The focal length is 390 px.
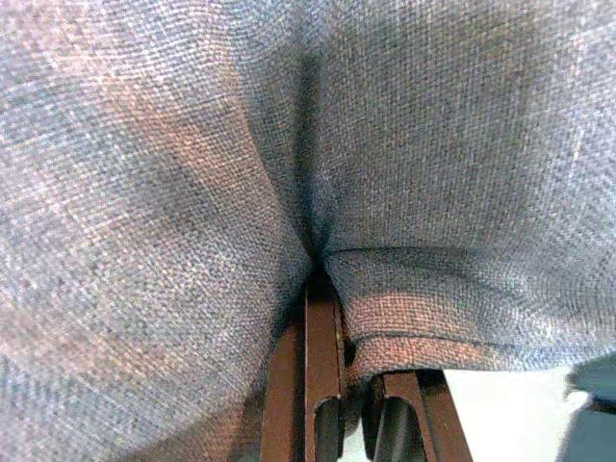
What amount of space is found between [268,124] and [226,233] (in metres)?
0.021

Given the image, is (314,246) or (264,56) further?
(314,246)

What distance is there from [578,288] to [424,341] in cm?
2.6

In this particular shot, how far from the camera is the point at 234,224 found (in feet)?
0.216

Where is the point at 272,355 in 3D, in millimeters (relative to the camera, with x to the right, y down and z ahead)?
(-7, 24, 72)

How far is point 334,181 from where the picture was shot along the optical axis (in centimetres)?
7.3

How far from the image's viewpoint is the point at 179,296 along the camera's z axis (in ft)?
0.199

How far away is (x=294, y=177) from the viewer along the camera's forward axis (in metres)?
0.077

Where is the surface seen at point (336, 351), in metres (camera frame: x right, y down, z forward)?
(0.005, 0.023, 0.070)

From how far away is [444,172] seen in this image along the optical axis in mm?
62

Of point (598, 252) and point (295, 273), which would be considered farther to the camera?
point (295, 273)

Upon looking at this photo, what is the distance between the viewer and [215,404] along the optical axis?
7.0cm

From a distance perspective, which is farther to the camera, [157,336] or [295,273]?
[295,273]

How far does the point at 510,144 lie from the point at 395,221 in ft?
0.075

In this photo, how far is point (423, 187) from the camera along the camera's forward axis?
6.5 cm

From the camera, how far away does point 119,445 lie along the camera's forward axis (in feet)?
0.202

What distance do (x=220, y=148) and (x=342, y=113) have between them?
0.021 m

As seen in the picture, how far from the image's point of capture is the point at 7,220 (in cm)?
5.1

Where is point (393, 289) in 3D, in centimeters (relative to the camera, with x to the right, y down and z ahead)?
(1.6, 1.2, 7.3)
